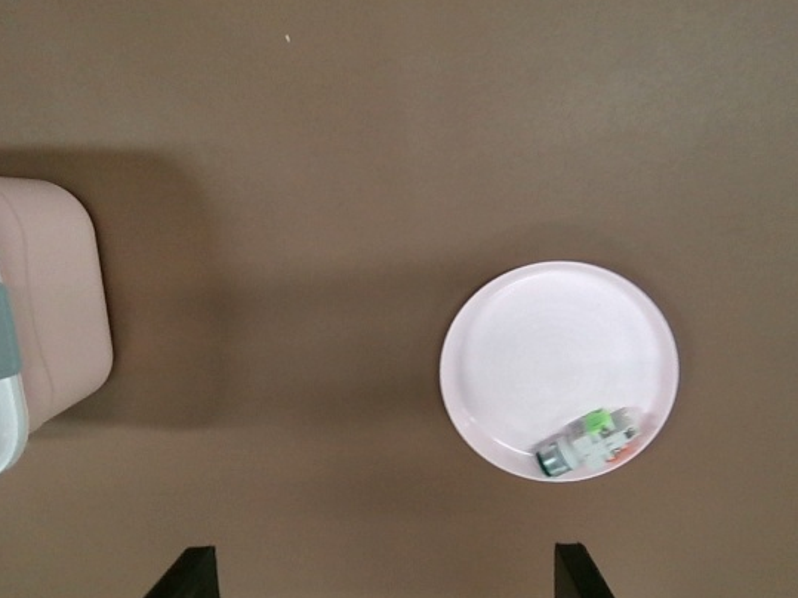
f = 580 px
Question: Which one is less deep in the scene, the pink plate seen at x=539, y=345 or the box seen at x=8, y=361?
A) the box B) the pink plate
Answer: A

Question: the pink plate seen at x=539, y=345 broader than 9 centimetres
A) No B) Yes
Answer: B

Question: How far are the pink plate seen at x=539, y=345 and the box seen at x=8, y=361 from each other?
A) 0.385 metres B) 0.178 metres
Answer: A

